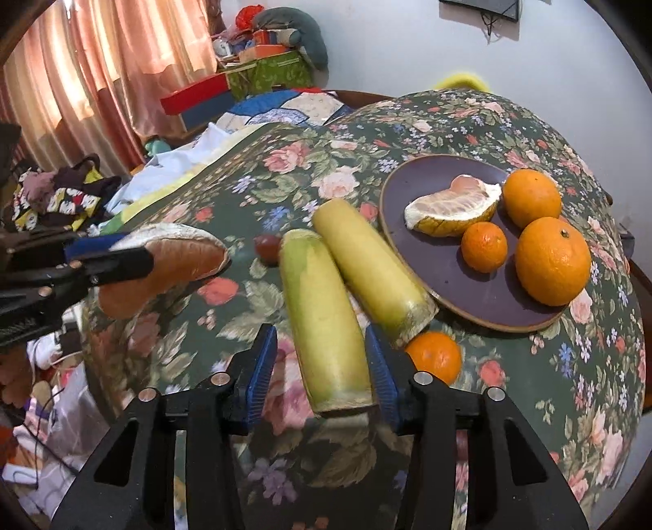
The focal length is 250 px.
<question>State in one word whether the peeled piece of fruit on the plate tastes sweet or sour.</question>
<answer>Can't tell</answer>
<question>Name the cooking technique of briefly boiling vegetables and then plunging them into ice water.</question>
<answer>Blanching</answer>
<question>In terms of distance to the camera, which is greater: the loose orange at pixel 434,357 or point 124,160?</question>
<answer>point 124,160</answer>
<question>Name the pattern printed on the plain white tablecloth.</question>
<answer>It's dark green with flowers, not plain white.</answer>
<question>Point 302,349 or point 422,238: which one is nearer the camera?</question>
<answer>point 302,349</answer>
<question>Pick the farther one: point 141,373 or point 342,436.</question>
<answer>point 141,373</answer>
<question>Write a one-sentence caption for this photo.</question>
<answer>Black and blue grippers reach over a floral-covered table holding produce and a dark round plate.</answer>
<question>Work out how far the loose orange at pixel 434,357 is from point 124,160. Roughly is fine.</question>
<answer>181 centimeters</answer>
